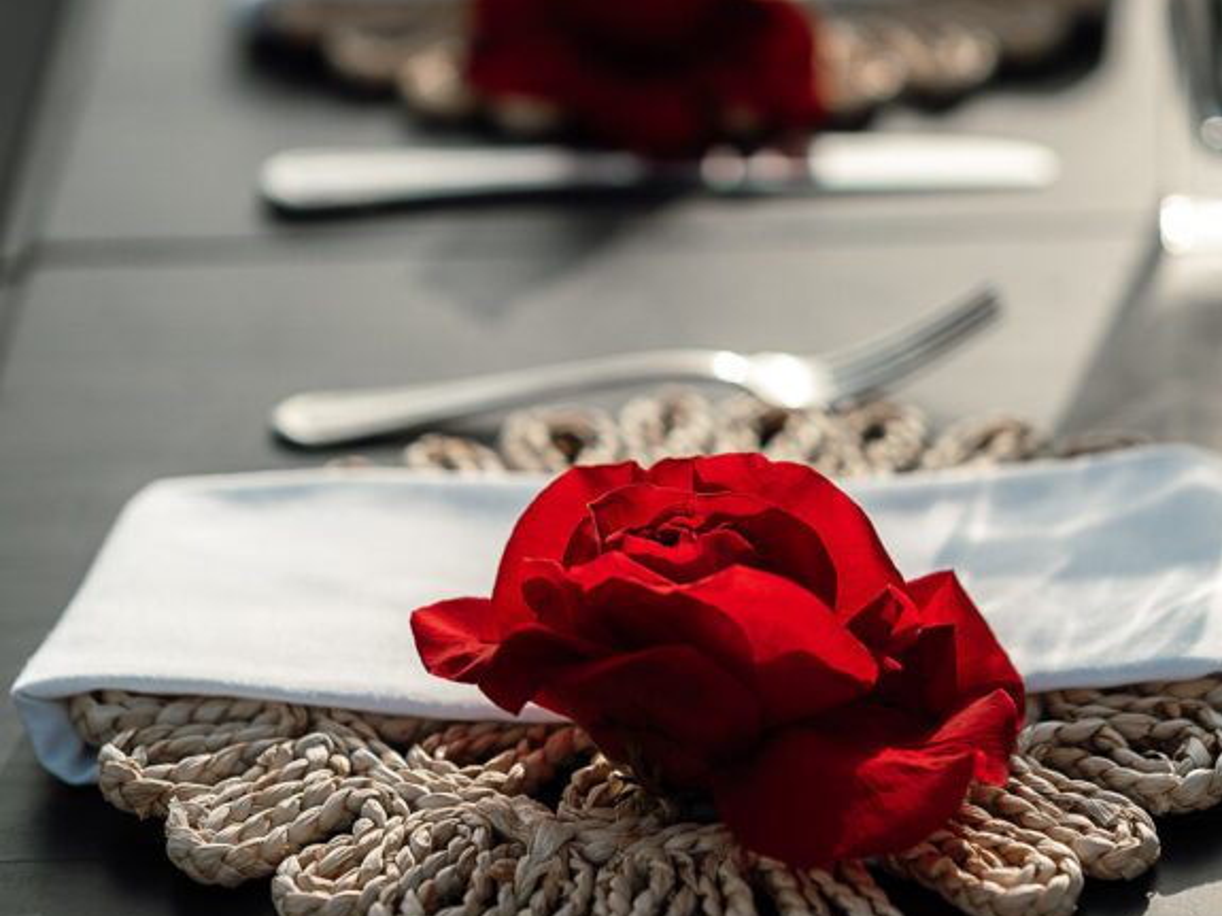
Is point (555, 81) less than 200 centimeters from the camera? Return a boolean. true
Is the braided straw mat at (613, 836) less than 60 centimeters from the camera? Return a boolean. false
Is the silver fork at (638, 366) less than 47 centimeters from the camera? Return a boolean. false
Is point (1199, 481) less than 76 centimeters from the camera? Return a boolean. false
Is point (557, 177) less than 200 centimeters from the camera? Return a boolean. true
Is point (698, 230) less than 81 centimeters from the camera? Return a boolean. false
